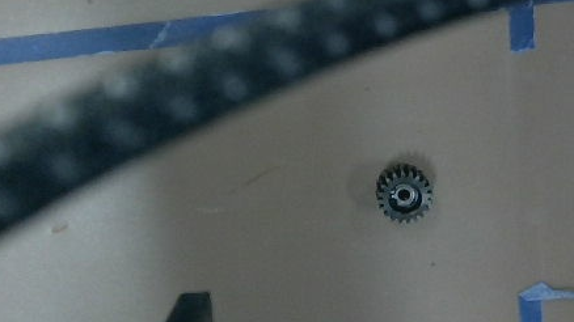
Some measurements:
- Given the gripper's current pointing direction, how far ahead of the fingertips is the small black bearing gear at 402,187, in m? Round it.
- Roughly 0.08 m ahead of the tips.
